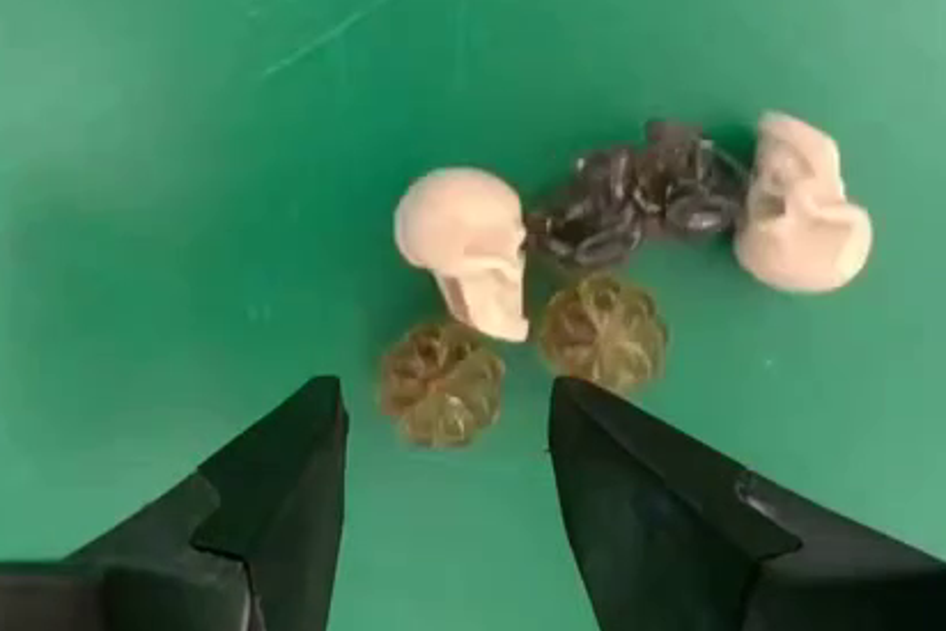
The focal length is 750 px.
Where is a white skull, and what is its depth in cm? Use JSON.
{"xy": [460, 221], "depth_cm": 11.4}
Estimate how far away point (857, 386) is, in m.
0.144
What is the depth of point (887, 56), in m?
0.136
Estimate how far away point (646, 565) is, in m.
0.075
